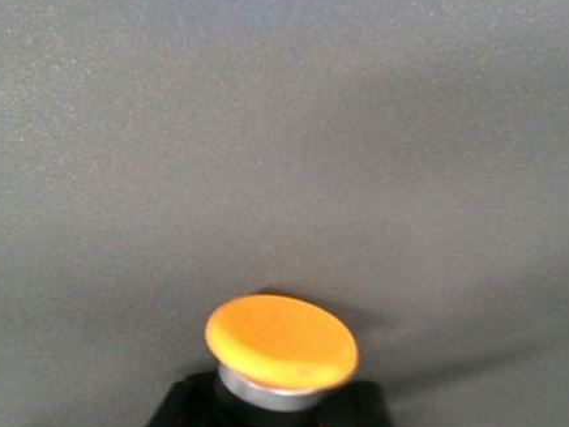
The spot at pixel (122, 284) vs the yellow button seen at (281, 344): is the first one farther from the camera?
yes

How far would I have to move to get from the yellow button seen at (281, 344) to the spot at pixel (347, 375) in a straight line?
0.7 inches

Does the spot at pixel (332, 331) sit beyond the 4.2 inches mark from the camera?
yes

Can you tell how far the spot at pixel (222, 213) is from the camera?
5.6 inches

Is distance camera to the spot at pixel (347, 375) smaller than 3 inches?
no

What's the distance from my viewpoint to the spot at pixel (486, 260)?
5.6 inches

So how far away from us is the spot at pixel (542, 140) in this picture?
5.3 inches

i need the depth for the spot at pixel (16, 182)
5.6 inches

